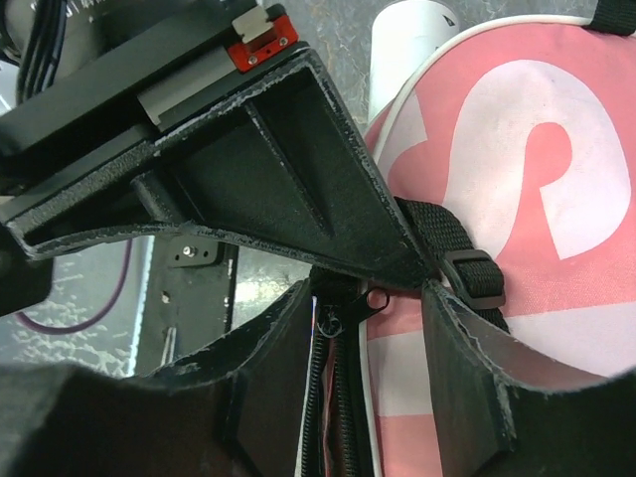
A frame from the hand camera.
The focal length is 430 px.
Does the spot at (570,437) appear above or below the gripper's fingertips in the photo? Below.
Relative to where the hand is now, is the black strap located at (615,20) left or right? Right.
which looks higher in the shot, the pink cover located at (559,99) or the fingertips The pink cover located at (559,99).
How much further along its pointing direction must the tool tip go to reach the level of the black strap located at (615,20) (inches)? 4.3 inches.
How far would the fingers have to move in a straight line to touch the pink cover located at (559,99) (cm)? 10.9 centimeters.
